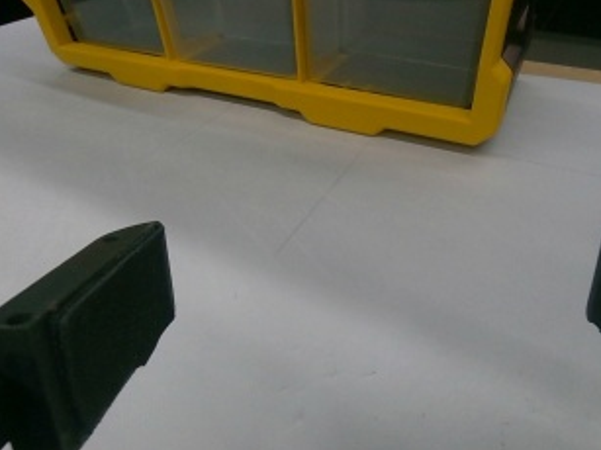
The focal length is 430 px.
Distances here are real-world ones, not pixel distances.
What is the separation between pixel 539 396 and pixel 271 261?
0.407 ft

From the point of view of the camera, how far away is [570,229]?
0.20 metres

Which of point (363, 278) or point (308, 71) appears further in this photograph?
point (308, 71)

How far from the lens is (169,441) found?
14.6 centimetres

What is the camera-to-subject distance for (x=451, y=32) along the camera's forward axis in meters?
0.23

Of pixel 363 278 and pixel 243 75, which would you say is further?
pixel 243 75

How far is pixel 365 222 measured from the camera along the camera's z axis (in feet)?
0.72

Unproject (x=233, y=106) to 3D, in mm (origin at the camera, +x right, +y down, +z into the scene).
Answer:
(-50, -91, 335)

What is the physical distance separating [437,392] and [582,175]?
0.17 metres

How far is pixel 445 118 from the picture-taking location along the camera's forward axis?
0.814 ft

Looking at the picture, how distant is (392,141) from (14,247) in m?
0.22

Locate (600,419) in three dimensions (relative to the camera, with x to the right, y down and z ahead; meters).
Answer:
(0.101, 0.066, 0.134)

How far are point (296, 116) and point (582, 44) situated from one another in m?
1.05

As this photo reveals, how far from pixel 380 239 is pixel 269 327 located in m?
0.07

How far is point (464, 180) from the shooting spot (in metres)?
0.24

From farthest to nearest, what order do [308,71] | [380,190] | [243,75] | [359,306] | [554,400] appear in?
[243,75], [308,71], [380,190], [359,306], [554,400]

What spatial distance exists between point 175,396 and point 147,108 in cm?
25.0

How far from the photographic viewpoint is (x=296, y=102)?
11.73 inches

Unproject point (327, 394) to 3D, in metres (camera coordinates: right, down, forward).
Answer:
(0.010, 0.060, 0.152)

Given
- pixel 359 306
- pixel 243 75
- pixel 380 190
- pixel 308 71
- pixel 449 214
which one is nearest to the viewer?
pixel 359 306

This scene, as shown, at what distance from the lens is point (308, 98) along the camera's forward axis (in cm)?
29.0

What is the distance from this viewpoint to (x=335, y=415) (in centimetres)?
14.6

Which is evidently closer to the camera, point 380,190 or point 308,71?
point 380,190
